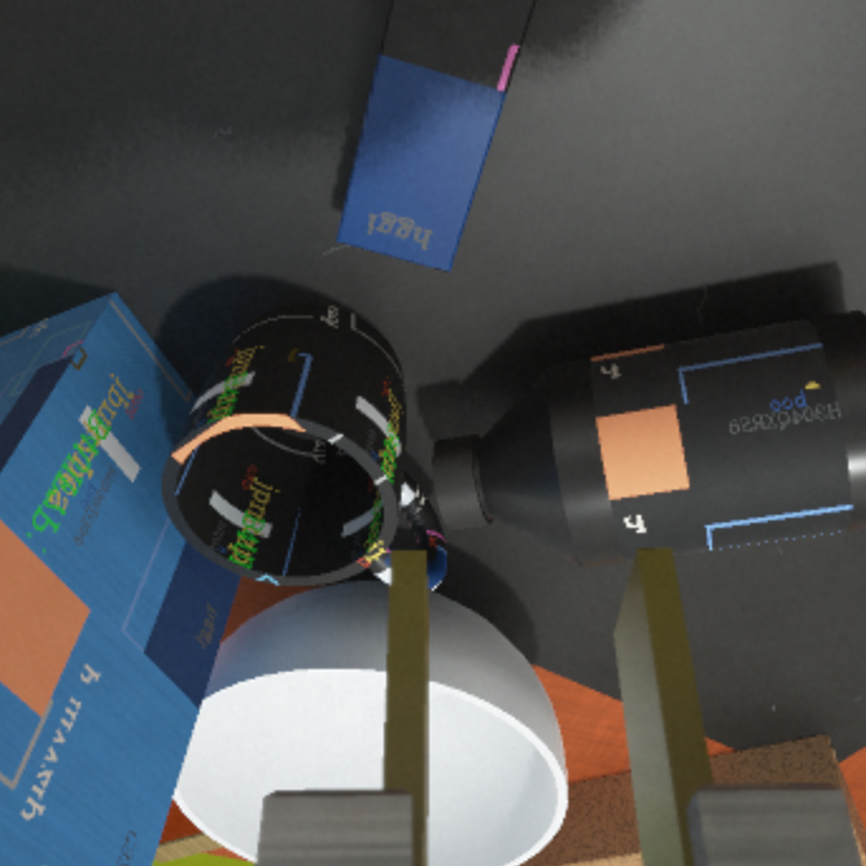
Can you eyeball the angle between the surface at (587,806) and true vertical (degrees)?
0 degrees.
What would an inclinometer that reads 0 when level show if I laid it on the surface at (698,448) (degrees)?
40 degrees.
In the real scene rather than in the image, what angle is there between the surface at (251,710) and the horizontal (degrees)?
55 degrees.
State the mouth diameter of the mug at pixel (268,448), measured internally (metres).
0.062 metres.
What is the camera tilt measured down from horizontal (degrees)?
50 degrees.
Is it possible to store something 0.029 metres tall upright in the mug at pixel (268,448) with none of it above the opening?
Yes.
